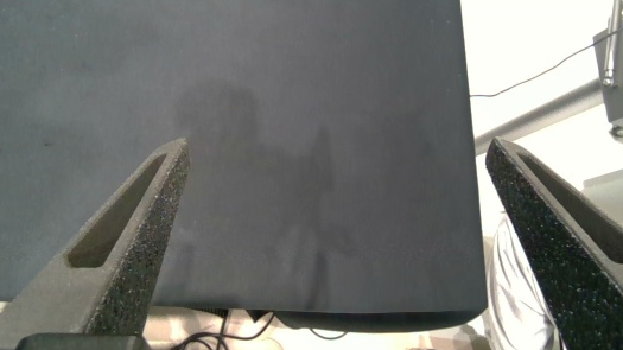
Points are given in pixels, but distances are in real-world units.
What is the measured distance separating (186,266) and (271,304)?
0.226ft

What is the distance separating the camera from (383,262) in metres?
0.33

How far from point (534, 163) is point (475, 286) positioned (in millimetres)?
272

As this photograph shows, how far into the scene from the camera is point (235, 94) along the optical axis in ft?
1.06

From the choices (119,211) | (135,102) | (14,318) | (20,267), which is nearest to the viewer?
(14,318)

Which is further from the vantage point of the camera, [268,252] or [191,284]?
[268,252]

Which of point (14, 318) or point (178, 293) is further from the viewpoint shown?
point (178, 293)

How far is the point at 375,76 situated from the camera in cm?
36.7

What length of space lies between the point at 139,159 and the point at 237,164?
0.07 meters

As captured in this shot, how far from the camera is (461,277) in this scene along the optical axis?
0.34 m

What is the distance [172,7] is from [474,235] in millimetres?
334

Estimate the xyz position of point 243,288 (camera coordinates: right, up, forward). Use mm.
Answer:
(-51, -85, 289)

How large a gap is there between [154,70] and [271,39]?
10.5 centimetres

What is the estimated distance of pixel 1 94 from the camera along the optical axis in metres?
0.27

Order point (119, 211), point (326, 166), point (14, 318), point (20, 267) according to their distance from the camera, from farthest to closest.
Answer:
1. point (326, 166)
2. point (20, 267)
3. point (119, 211)
4. point (14, 318)

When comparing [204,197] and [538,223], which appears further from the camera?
[204,197]

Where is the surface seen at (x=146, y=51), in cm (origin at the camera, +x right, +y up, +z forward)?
(-13.4, 10.1, 30.8)

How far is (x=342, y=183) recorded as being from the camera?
33.2 cm

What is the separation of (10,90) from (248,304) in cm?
23.3

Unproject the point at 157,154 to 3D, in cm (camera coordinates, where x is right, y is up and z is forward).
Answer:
(-4.5, 0.6, 11.0)

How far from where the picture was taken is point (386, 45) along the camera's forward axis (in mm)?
378

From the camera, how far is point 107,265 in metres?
0.08

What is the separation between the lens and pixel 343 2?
14.81 inches
